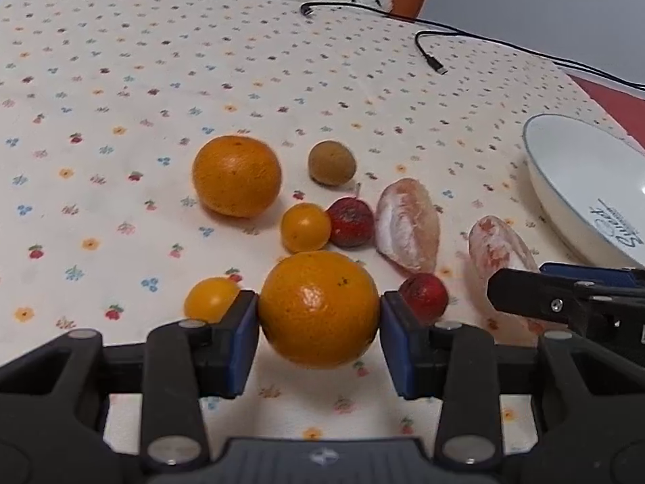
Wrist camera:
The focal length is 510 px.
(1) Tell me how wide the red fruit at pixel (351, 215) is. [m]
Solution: 0.022 m
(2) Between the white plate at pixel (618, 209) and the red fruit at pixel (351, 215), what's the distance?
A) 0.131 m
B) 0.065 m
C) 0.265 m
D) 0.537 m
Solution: C
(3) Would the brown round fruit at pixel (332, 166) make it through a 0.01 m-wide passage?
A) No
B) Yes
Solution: A
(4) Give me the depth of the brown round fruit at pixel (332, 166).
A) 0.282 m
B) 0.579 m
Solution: A
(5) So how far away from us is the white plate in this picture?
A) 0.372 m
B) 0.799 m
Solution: A
